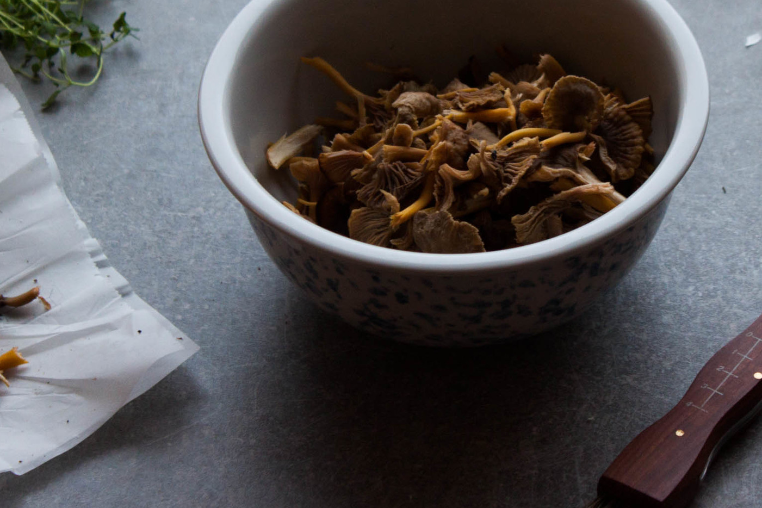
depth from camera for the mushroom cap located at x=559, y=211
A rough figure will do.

About 520 mm

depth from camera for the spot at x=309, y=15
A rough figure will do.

About 562 mm

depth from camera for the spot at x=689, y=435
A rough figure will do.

About 510 mm

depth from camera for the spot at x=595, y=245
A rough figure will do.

About 485 mm

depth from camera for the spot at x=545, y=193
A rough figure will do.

About 528 mm

